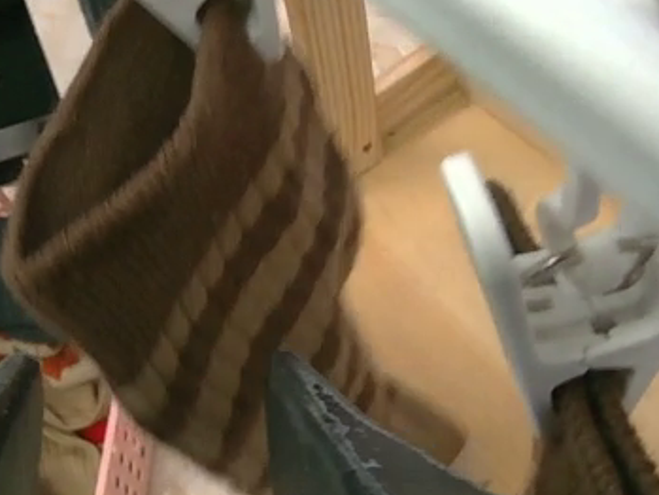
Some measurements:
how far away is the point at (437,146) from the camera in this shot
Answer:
Approximately 0.635 m.
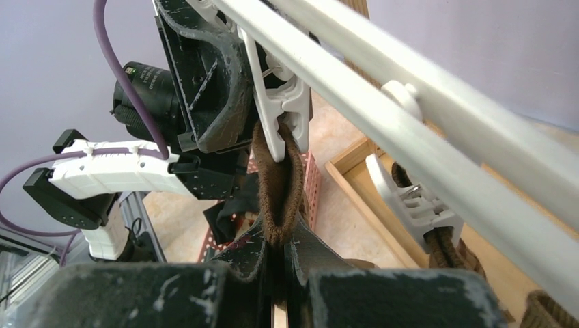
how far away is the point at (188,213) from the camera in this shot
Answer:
Approximately 0.777 m.
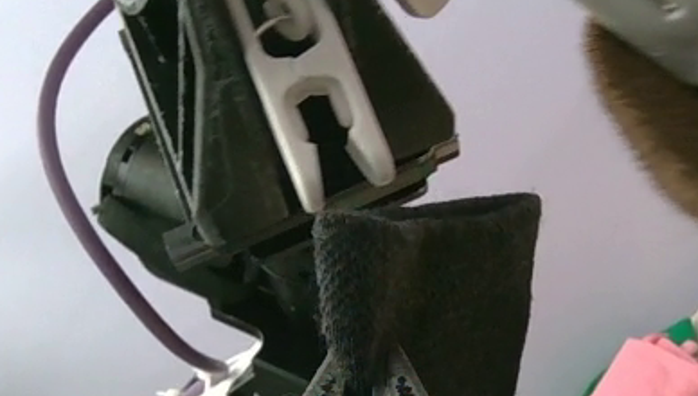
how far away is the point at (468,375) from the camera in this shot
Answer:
Approximately 0.157 m.
